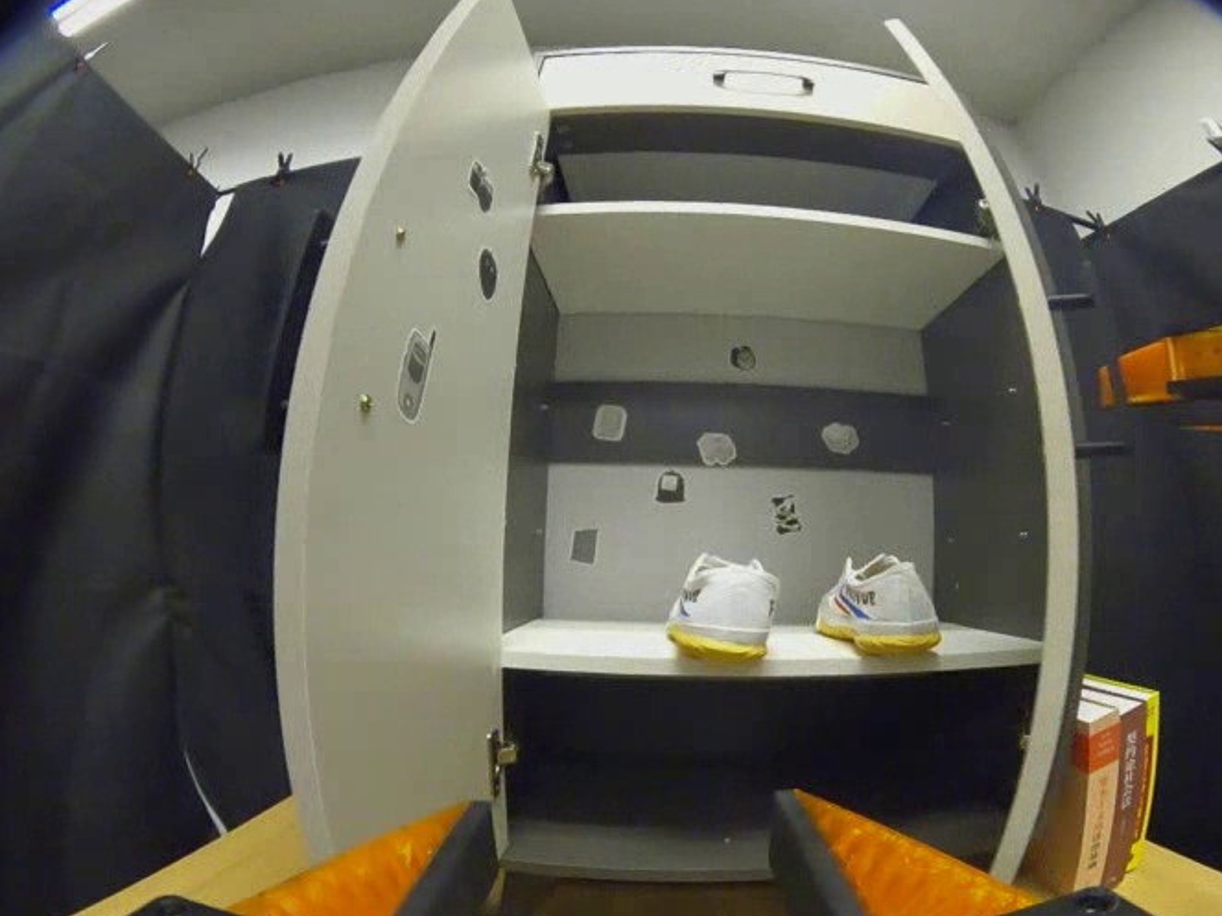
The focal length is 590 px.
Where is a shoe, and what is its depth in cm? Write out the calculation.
Pixel: (719, 618)
Edge pixels: (679, 599), (771, 619)
Apparent size = √((771 − 679)² + (619 − 599)²) = 94 px
Actual size ≈ 7.0 cm
Depth = focal length × actual size ÷ apparent size = 590 × 7.0 ÷ 94 = 43.9 cm
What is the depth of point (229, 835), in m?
0.523
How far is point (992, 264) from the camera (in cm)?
47.5
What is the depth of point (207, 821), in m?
0.780
